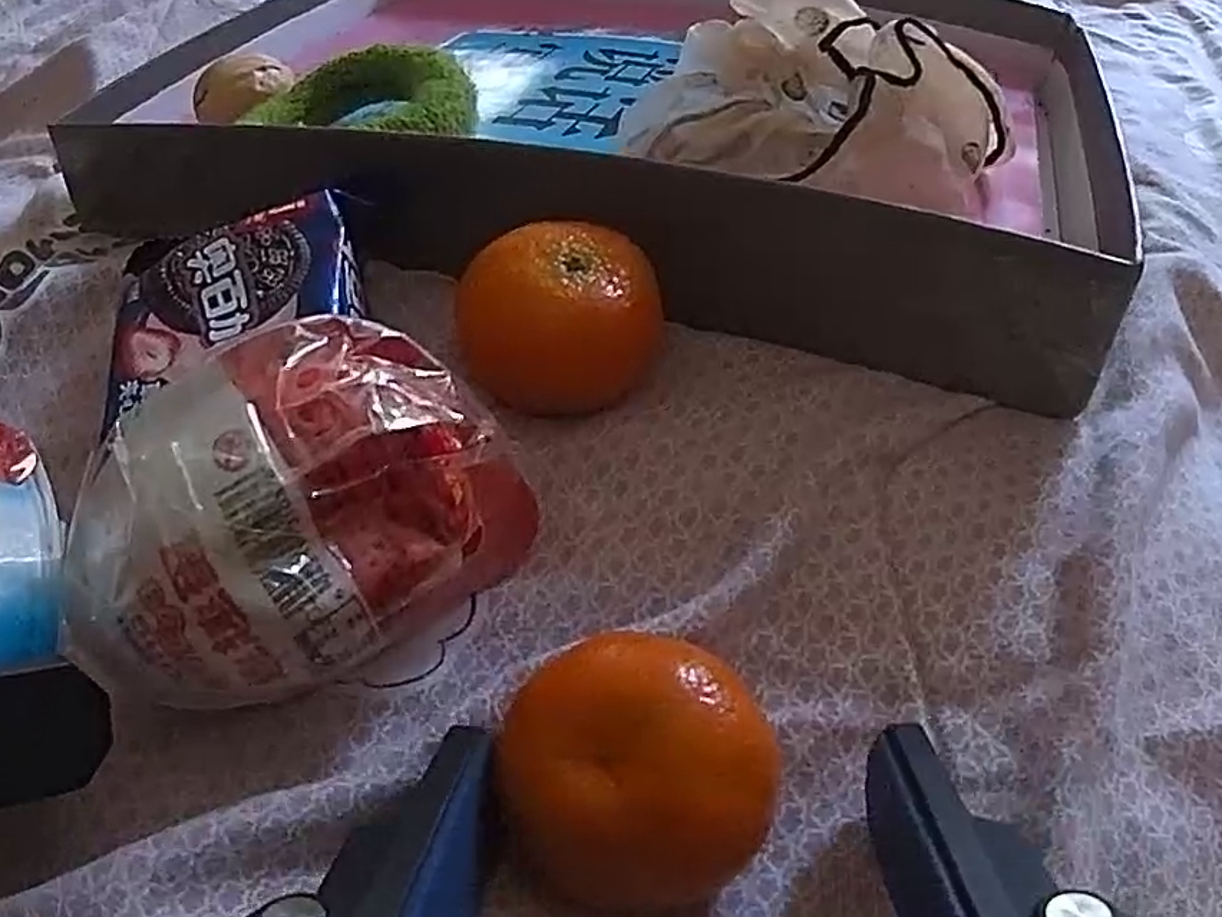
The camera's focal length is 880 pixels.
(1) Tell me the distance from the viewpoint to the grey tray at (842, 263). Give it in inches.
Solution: 6.5 inches
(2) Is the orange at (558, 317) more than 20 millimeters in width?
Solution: yes
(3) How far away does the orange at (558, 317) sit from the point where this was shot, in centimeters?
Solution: 15.3 centimeters
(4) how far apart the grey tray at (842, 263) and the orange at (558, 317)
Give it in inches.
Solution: 2.2 inches
